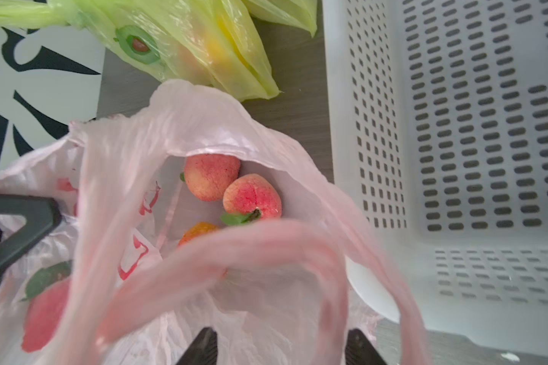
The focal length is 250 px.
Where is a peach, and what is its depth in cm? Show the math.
Position in the image: (249, 195)
Endpoints: (225, 190), (280, 201)
Span in pixels = sqrt((280 - 225)^2 + (201 - 190)^2) = 56 px
Actual span ≈ 5.7 cm
Distance from the camera = focal length * actual span / span in pixels = 250 * 5.7 / 56 = 25.4 cm
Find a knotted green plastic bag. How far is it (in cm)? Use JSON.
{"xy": [168, 16], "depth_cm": 24.0}
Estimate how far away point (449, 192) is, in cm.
22.1
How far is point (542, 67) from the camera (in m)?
0.198
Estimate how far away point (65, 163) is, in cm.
15.6
